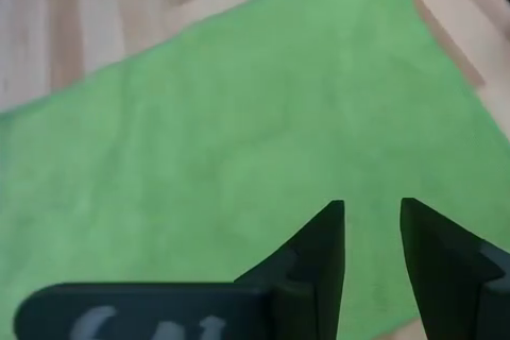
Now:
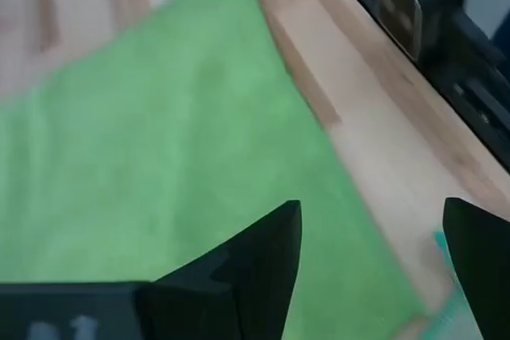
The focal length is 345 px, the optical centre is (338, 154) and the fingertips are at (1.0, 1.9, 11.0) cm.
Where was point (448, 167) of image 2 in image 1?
out of view
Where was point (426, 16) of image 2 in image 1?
out of view
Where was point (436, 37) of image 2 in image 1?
out of view
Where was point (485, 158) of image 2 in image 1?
out of view
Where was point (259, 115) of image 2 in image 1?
[412, 73]
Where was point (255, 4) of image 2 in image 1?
out of view
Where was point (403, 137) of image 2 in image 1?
out of view
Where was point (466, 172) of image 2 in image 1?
out of view
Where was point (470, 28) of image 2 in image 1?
out of view
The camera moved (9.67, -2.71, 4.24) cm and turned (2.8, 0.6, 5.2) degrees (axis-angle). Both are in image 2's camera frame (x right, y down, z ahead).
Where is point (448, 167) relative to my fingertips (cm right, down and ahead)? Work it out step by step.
In image 1: out of view, so can't triangulate
Depth by eye ≈ 17.6 cm
Right of the camera = (x - centre x) * depth / focal length = (448 - 338) * 17.6 / 345 = 5.6 cm
Down from the camera = (y - centre y) * depth / focal length = (167 - 154) * 17.6 / 345 = 0.7 cm
Offset = (right, down, depth) - fingertips = (5.6, 0.7, 17.6) - (1.0, 1.9, 11.0) = (4.6, -1.2, 6.6) cm
Is that point where the fingertips would close? no
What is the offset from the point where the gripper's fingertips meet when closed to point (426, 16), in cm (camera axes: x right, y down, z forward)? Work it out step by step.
In image 1: out of view, so can't triangulate
Depth by eye ≈ 16.9 cm
Right of the camera = (x - centre x) * depth / focal length = (426 - 338) * 16.9 / 345 = 4.3 cm
Down from the camera = (y - centre y) * depth / focal length = (16 - 154) * 16.9 / 345 = -6.8 cm
Offset = (right, down, depth) - fingertips = (4.3, -6.8, 16.9) - (1.0, 1.9, 11.0) = (3.3, -8.7, 5.9) cm
Is that point where the fingertips would close? no
